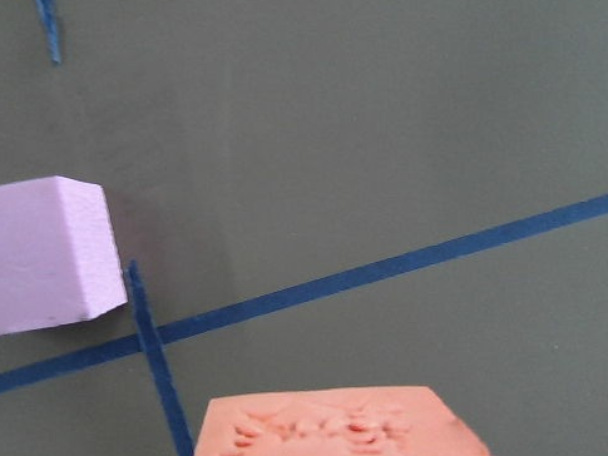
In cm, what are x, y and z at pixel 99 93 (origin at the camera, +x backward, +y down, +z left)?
(-29.3, -6.8, 10.3)

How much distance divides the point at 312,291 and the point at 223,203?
0.064 meters

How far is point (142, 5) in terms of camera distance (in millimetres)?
294

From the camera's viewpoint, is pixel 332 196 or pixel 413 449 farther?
pixel 332 196

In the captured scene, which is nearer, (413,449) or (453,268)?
(413,449)

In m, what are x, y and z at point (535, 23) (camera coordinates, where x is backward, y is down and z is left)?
(-0.304, -0.105, -0.119)

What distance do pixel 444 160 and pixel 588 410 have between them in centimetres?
15.2

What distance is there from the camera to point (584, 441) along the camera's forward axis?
305 mm

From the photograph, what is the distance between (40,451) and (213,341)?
104 millimetres

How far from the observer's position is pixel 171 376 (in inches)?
11.60

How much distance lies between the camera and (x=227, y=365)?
0.296 metres

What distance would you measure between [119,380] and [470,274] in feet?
0.618

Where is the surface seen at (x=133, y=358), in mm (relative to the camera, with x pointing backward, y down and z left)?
(-294, 67, 87)

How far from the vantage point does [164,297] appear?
0.295 meters

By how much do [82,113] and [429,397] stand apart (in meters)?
0.223

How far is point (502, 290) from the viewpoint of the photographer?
30.4cm

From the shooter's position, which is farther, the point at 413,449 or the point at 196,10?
the point at 196,10

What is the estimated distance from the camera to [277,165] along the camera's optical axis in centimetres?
29.8

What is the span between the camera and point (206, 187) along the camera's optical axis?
0.972ft

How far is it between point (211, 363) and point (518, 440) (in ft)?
0.544

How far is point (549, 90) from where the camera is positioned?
305 millimetres
